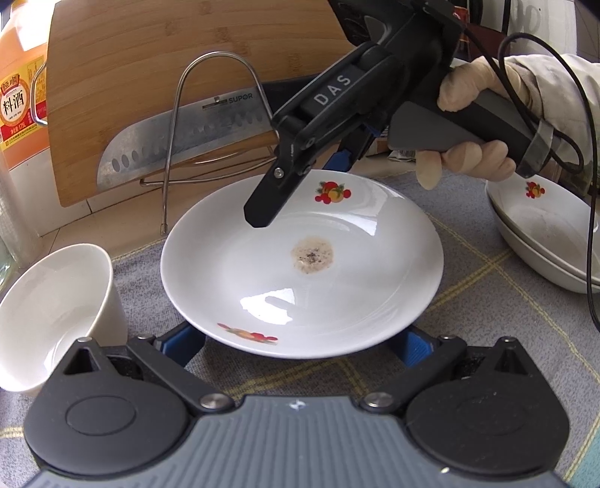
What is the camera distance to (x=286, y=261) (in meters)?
0.182

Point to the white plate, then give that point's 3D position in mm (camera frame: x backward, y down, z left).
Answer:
[262,285], at (-167, 20, 21)

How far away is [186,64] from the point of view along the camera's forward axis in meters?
0.203

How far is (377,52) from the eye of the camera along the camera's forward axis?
0.323ft

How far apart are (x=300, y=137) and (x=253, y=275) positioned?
0.093 meters

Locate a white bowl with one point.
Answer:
[52, 300]

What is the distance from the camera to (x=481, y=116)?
12.8cm

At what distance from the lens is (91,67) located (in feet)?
0.545

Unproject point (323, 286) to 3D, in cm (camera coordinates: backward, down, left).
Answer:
(-16.6, 2.1, -1.6)

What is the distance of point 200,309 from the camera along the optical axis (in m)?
0.129

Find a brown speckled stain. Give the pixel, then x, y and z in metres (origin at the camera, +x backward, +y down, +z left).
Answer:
[312,254], at (-0.187, 0.002, -0.010)

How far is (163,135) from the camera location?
0.209 meters

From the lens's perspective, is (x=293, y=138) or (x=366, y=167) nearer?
(x=293, y=138)

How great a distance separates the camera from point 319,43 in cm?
24.4

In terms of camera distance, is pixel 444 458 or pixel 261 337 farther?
pixel 261 337

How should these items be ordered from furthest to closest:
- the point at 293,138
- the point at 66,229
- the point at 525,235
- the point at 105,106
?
1. the point at 66,229
2. the point at 105,106
3. the point at 525,235
4. the point at 293,138

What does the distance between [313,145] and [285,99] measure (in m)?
0.153

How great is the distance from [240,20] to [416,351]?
1.031 ft

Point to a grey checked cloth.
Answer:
[468,262]

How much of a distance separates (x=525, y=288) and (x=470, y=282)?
53mm

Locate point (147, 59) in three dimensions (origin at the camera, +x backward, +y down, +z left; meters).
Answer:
(-0.188, -0.180, 0.140)
